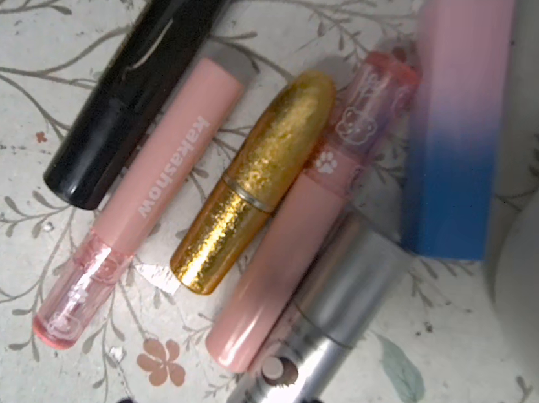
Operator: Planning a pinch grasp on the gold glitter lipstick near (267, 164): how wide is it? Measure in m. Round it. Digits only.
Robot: 0.02
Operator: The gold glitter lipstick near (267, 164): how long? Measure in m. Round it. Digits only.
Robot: 0.08
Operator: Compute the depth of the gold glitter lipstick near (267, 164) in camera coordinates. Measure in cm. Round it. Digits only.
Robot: 13
